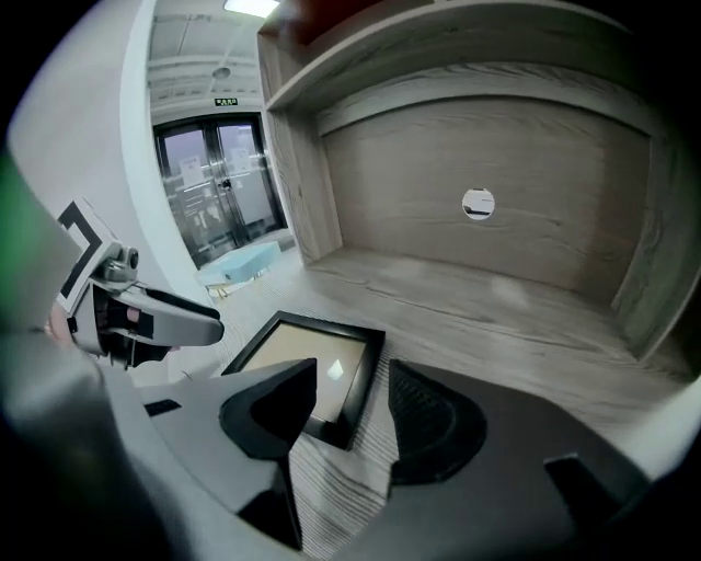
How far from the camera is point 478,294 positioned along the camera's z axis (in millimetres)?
208

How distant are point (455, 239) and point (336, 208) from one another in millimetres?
279

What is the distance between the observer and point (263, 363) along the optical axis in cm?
15.8

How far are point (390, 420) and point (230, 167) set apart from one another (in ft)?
11.747

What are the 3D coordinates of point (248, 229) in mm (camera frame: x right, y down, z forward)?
(-1979, -914, 2714)

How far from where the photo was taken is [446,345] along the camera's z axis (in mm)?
153

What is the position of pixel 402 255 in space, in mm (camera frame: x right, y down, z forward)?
(104, -49, 345)

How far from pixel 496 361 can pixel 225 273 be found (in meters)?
0.710

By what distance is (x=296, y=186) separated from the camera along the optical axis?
0.300 metres

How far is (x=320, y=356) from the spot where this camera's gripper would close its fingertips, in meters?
0.067

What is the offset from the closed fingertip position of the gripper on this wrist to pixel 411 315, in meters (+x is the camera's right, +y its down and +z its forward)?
(0.079, -0.007, 0.093)

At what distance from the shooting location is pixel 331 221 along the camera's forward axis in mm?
398

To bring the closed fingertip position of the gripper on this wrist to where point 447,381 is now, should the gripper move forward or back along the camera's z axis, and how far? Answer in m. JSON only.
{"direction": "back", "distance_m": 0.049}

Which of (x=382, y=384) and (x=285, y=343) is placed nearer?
(x=382, y=384)

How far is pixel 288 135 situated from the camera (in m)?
0.249

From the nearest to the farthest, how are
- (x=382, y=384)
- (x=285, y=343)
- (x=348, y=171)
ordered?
(x=382, y=384), (x=285, y=343), (x=348, y=171)

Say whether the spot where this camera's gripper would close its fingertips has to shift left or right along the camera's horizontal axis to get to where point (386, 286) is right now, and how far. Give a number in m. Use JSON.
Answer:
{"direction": "right", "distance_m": 0.058}

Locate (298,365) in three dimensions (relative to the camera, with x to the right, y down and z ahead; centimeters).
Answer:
(-3.2, 5.0, 8.5)

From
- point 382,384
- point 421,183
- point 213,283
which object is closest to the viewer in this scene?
point 382,384

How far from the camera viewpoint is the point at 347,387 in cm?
12.9

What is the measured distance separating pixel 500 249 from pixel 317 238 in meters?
0.367

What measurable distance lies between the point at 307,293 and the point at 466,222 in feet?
0.971

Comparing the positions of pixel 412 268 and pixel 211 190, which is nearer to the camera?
pixel 412 268

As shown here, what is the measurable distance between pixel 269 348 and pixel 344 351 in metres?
0.090

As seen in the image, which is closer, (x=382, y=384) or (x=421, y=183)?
(x=382, y=384)

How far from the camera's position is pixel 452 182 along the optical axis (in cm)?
22.2

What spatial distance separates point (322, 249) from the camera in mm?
397
